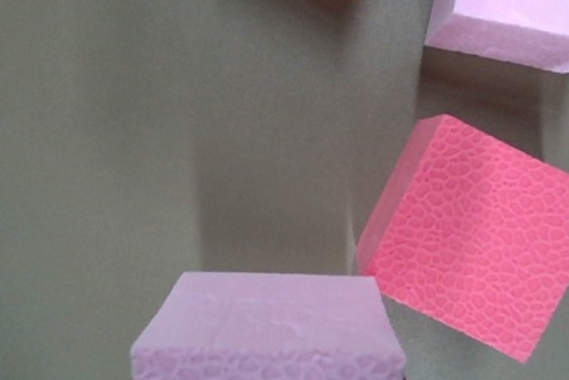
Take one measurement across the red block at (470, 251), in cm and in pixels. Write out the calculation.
True span ≈ 5.9 cm
Opposite edges: (437, 320), (520, 151)
Span in pixels = sqrt((520 - 437)^2 + (320 - 151)^2) = 188 px
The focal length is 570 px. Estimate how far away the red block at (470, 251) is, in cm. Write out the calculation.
Distance = focal length * true span / span in pixels = 570 * 5.9 / 188 = 17.9 cm
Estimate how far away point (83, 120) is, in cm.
24.5
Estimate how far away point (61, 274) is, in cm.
25.1
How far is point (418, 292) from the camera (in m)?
0.182
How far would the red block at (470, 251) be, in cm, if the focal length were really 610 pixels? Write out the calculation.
Distance = focal length * true span / span in pixels = 610 * 5.9 / 188 = 19.1 cm
